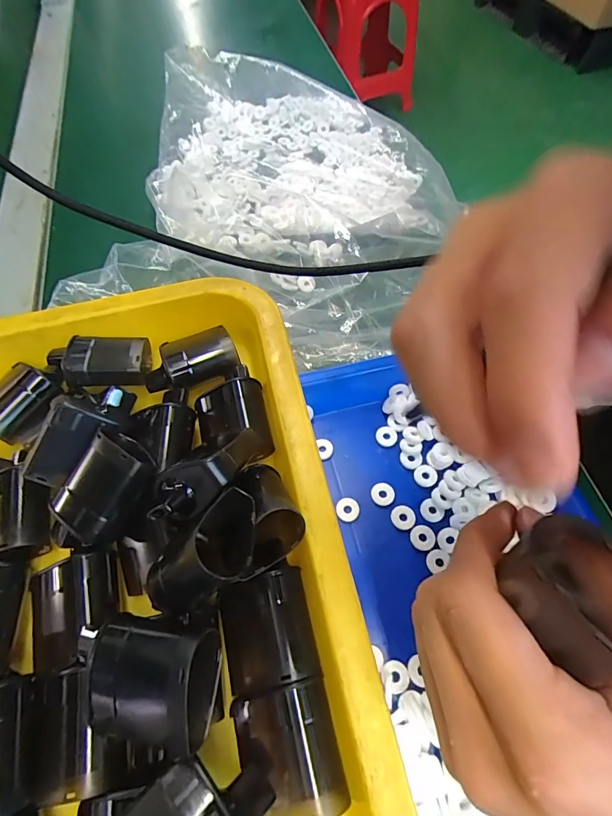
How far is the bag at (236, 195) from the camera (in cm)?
36.1
